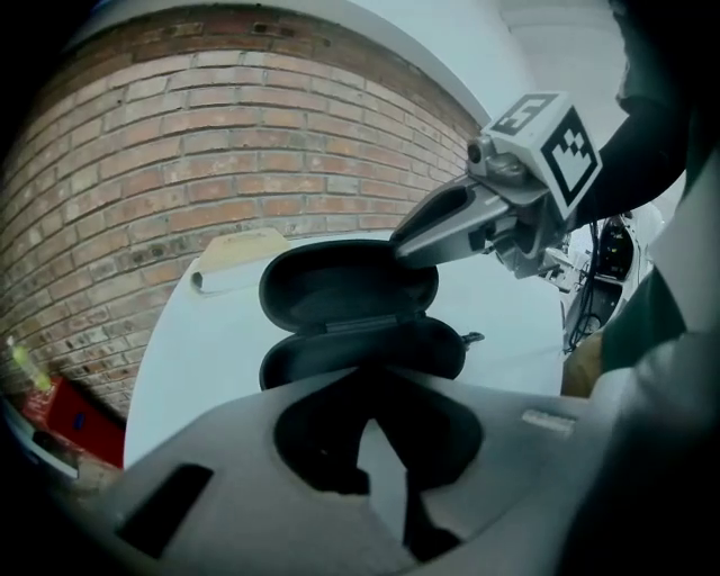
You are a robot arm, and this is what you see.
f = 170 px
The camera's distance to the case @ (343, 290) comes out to 15.7 centimeters.
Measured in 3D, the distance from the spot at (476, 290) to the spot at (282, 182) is 51.6 centimeters.
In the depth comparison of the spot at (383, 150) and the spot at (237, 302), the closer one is the spot at (237, 302).
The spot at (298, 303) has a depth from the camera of 14.8 centimeters.
